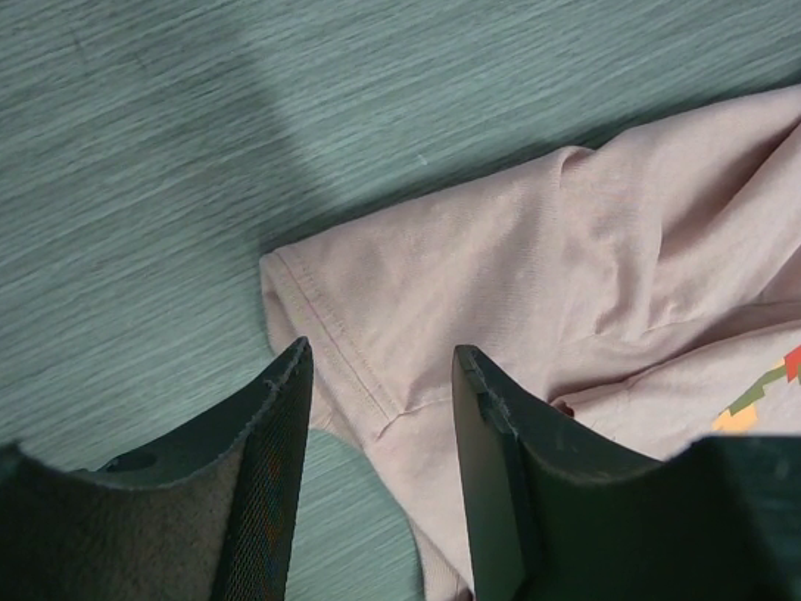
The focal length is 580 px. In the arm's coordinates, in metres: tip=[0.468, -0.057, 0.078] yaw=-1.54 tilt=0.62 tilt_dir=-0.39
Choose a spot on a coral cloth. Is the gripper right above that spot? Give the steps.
Coral cloth: at (664, 280)
Where the gripper would land: (351, 299)
Gap right in the image ~ 0.133 m
Gap up in the image ~ -0.009 m (measured parallel to the ground, though from here the point appears above the landing spot)
Image right, in the arm's axes = (cos(yaw), sin(yaw)) = (cos(-1.54), sin(-1.54)) = (0.031, -1.000)
Image up, in the arm's axes = (-sin(yaw), cos(yaw)) = (1.000, 0.031)
Move = gap right * image right + gap up * image up = 0.133 * (0.031, -1.000) + (-0.009) * (1.000, 0.031) = (-0.005, -0.133) m
Goal = tip + move = (0.468, -0.057) + (-0.005, -0.133) = (0.463, -0.190) m
Distance to move = sqrt((-0.005)**2 + (-0.133)**2) = 0.133 m
Lined up (within 0.02 m)? 0.133 >= 0.02, so no
